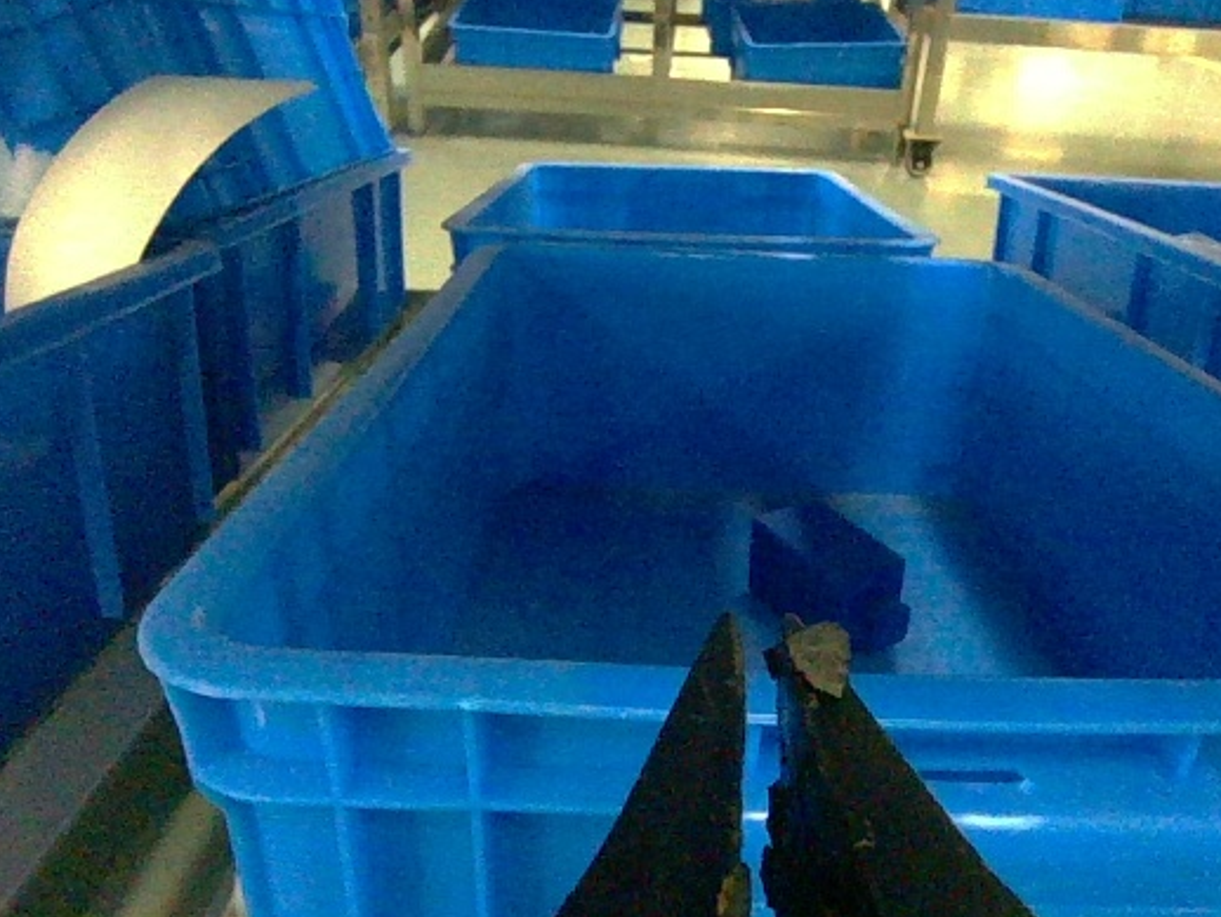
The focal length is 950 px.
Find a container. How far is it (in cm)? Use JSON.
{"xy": [616, 203], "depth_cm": 99.5}
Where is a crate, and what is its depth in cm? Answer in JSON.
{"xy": [1208, 621], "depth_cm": 35.2}
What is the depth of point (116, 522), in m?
0.448
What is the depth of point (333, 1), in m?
0.860
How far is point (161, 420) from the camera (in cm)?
48.8
